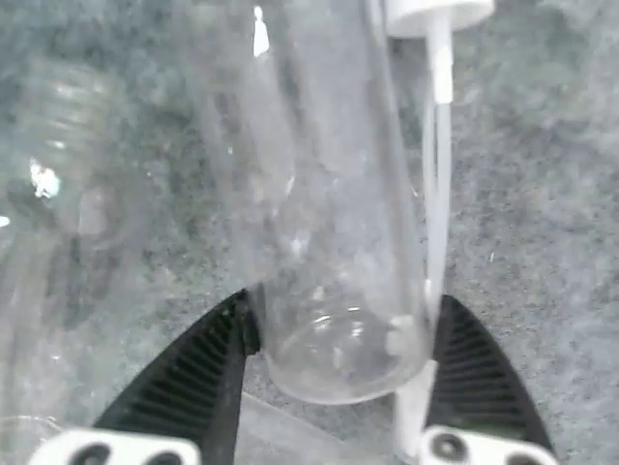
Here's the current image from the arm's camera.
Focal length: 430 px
Work out how far the point at (372, 434) is from the point at (277, 441).
[A] 1.7 centimeters
[B] 3.4 centimeters
[C] 6.6 centimeters
[D] 0.9 centimeters
Answer: [B]
What's the depth to the point at (602, 378)?
[A] 22.1 centimeters
[B] 15.4 centimeters
Answer: [B]
What is the distance between the camera and the point at (143, 404)?
[A] 1.9 centimeters
[B] 5.1 centimeters
[C] 8.4 centimeters
[D] 3.1 centimeters
Answer: [C]
Has the point at (277, 441) got more than 33 centimeters of space between it and the camera?
[A] No
[B] Yes
Answer: [A]
What's the depth to the point at (372, 434)?
[A] 7.4 centimeters
[B] 15.5 centimeters
Answer: [B]
